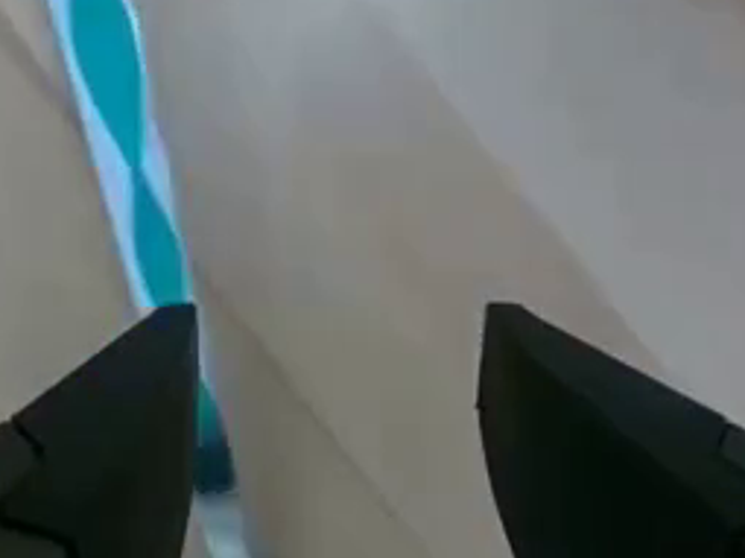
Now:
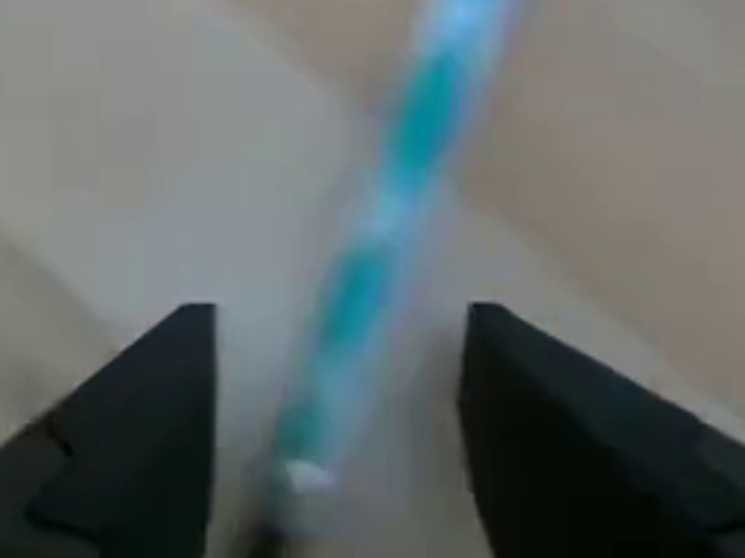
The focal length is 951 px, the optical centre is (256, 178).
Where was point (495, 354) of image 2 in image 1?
on the gripper
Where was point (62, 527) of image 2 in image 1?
on the gripper
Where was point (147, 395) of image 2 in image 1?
on the gripper
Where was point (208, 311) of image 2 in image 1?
on the gripper
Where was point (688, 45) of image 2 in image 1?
out of view
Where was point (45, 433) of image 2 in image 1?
on the gripper
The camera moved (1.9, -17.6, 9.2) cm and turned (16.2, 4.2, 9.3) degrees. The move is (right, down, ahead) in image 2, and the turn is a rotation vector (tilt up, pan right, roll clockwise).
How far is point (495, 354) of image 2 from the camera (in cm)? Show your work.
Match in image 1: it moves with the camera, so can't triangulate
Depth ≈ 9.2 cm
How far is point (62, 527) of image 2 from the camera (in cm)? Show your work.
Match in image 1: it moves with the camera, so can't triangulate
Depth ≈ 5.8 cm
